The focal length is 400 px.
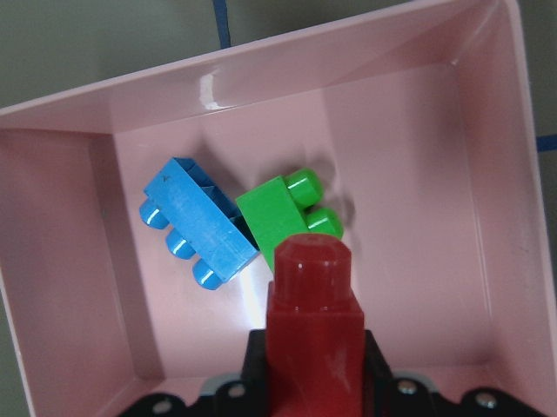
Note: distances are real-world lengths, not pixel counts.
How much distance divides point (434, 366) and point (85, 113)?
31.0 centimetres

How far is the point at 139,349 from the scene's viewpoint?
0.362m

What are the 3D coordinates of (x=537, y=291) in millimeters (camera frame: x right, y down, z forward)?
(130, 42, 204)

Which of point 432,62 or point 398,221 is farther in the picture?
point 398,221

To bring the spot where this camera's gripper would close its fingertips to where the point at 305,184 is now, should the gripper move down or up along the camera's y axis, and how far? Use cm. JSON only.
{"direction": "up", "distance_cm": 7.4}

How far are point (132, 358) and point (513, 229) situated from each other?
32.2cm

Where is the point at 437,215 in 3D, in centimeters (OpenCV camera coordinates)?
(11.2, 0.5, 29.0)

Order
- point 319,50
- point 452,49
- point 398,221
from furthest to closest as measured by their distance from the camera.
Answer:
point 398,221 > point 452,49 > point 319,50

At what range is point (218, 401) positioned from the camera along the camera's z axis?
10.5cm

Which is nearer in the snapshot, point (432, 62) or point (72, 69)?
point (432, 62)

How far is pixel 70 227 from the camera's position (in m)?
0.323

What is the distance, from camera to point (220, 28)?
312mm

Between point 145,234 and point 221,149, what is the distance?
0.100m

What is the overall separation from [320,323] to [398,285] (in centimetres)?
19.8

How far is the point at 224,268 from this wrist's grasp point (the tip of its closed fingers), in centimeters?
14.9

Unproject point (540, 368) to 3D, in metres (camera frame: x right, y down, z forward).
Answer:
(0.137, 0.085, 0.212)

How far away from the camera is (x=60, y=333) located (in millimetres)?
299

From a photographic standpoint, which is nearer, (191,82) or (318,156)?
(191,82)

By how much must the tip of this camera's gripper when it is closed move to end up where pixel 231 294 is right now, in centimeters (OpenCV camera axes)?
(-5.3, 1.4, 17.7)

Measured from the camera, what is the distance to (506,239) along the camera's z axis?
235 millimetres

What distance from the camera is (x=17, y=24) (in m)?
0.354

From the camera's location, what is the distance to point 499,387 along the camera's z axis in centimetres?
27.5

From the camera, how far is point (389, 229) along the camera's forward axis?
0.299 m

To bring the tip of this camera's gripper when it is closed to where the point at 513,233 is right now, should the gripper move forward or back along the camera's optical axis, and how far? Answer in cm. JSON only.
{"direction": "forward", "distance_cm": 6.3}

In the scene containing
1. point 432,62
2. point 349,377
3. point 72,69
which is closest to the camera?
point 349,377

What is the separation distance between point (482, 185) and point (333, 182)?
0.100 m

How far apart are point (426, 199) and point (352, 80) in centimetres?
10.1
